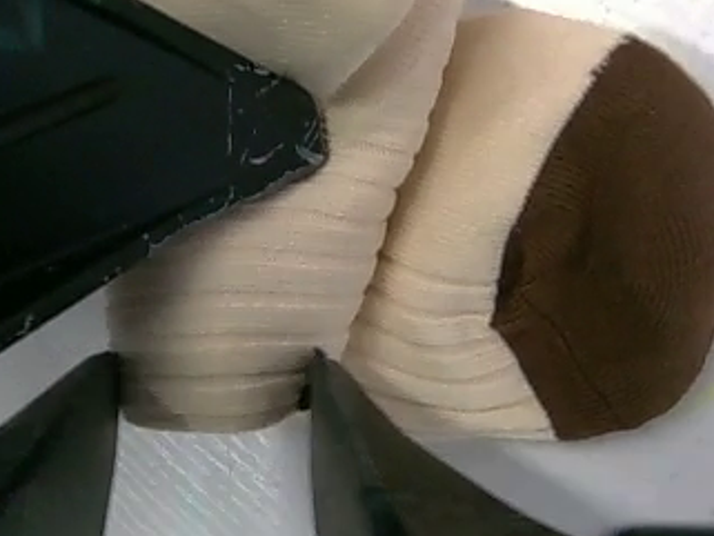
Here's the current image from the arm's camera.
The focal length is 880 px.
the socks seen at (292, 254) z-depth:
140 millimeters
the spot at pixel (668, 27) depth:
154 millimeters
the spot at pixel (541, 303) z-depth:
152 millimeters
sensor-to-spot at pixel (170, 136) distance:
121 millimeters
estimated 3D distance, the spot at pixel (668, 27) to the socks seen at (292, 254):
74 millimeters
nearer item, the spot at pixel (666, 107) vs the spot at pixel (7, 230):
the spot at pixel (7, 230)
depth of the spot at pixel (630, 196):
146 millimeters
the spot at pixel (512, 234) distance from viewpoint:
150 millimeters
